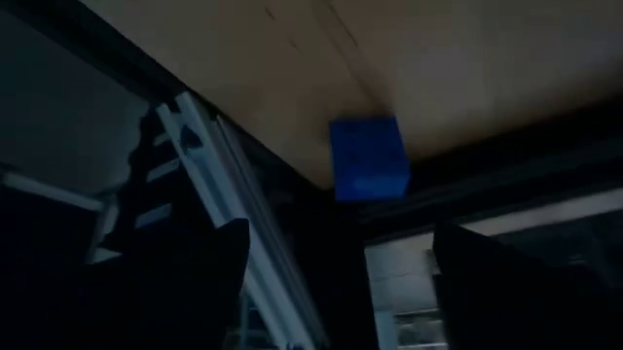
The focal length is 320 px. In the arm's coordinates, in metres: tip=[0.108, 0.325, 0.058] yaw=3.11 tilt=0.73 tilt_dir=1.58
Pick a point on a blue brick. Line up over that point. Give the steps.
Blue brick: at (371, 160)
Where the gripper would land: (335, 107)
Offset right in the image ~ 0.014 m
Offset up in the image ~ -0.009 m
Image right, in the arm's axes = (cos(yaw), sin(yaw)) = (cos(3.11), sin(3.11)) = (-1.000, 0.032)
Image up, in the arm's axes = (-sin(yaw), cos(yaw)) = (-0.032, -1.000)
Move = offset right * image right + offset up * image up = 0.014 * (-1.000, 0.032) + (-0.009) * (-0.032, -1.000) = (-0.014, 0.009) m
New position = tip + move = (0.108, 0.325) + (-0.014, 0.009) = (0.094, 0.334) m
Distance to move = sqrt((-0.014)**2 + 0.009**2) = 0.017 m
Lined up to begin with (within 0.02 m)? 0.017 < 0.02, so yes
